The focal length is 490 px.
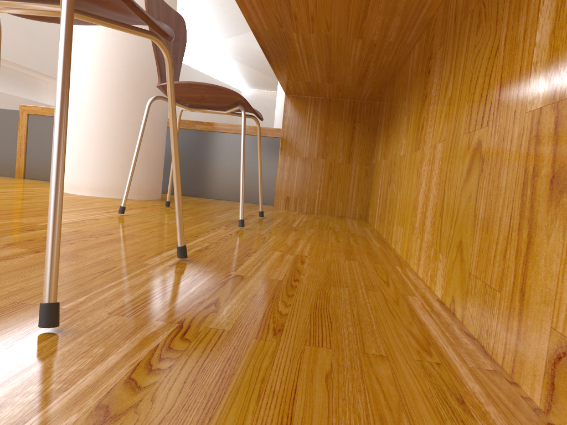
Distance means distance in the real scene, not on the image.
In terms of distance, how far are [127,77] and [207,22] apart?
21.0 ft

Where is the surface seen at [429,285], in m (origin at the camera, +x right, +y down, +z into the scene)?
(0.25, 0.12, 0.84)

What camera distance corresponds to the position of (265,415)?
0.34 m

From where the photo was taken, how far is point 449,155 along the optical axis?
802 millimetres

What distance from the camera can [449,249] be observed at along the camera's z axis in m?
0.74

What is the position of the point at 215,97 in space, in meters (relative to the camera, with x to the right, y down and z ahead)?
(-0.20, -0.34, 1.46)

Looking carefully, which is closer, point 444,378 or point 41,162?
point 444,378

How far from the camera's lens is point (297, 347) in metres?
0.48

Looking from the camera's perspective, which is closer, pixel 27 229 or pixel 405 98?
pixel 27 229

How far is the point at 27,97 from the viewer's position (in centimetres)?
458

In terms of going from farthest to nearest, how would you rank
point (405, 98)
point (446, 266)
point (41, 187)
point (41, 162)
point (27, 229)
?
1. point (41, 162)
2. point (41, 187)
3. point (405, 98)
4. point (27, 229)
5. point (446, 266)

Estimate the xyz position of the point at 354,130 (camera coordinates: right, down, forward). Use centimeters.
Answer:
(34, -39, 232)

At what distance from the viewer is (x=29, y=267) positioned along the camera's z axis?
2.28 ft

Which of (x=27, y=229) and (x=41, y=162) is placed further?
(x=41, y=162)

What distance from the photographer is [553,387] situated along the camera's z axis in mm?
377

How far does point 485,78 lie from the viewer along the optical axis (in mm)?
647

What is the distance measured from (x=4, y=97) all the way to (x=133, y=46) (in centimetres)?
253

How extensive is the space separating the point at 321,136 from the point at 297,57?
76 centimetres

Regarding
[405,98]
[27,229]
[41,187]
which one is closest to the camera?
[27,229]

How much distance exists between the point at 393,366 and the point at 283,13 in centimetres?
96

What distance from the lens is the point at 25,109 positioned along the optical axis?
273 centimetres

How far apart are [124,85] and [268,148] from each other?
2.80 ft

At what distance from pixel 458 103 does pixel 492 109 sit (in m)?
0.18
